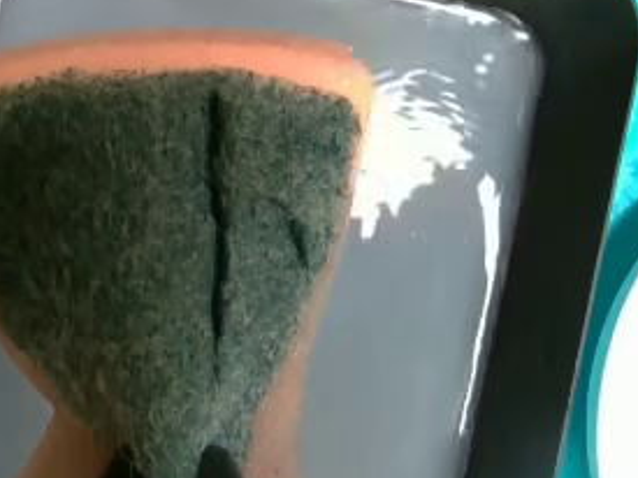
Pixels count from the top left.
Query: Work out how far the spot at pixel (209, 3) is from the camera's viewpoint. Reply in plain English.
Result: That's 22.5 cm.
Query: What's the z-distance of the spot at pixel (479, 363) from the camera? Reply in plain English.
Result: About 24.5 cm.
Query: Work out how far the spot at pixel (490, 10) is from the camera's viewpoint. Reply in plain English.
Result: Its depth is about 24.2 cm.
Query: For this image, determine the depth of the spot at pixel (571, 465). Reply in plain English.
Result: Depth: 25.3 cm.
Query: how far away is the spot at pixel (511, 309) from the camera in this shot
Reply in plain English.
Result: Maybe 24.2 cm.
Query: If I drew a straight line from the spot at pixel (490, 10) to the spot at pixel (435, 80), how long would it be? Reply in plain English.
Result: They're about 2.7 cm apart.
Query: Give me the range from the camera to the spot at pixel (435, 80). Reply in plain English.
Result: It's roughly 24.2 cm from the lens.
